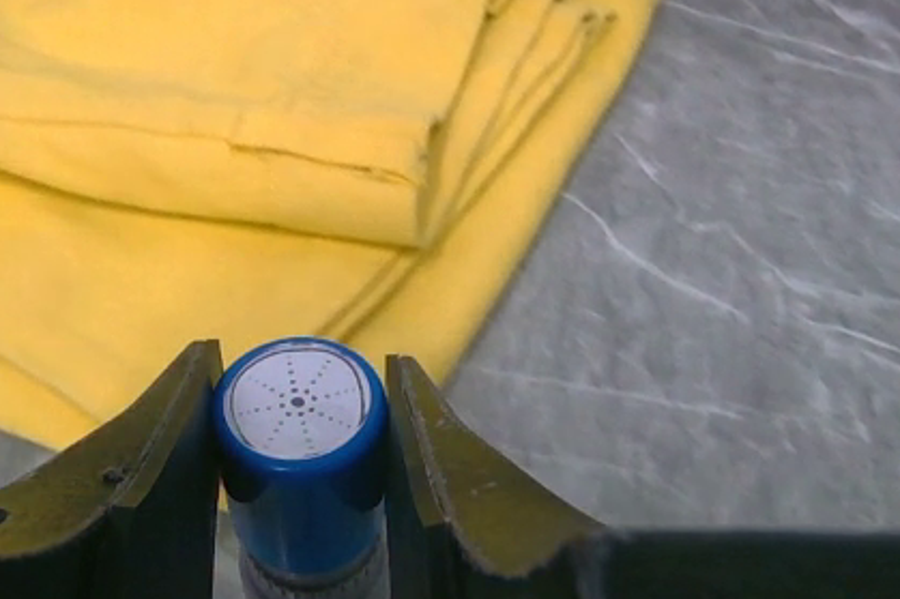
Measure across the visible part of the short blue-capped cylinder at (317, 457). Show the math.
Real span ≈ 1.8 cm
Endpoints: (222, 457), (383, 457)
Span in the image = 383 − 222 = 161 px
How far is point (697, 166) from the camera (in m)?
0.282
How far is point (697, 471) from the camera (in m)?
0.212
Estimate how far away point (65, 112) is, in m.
0.247
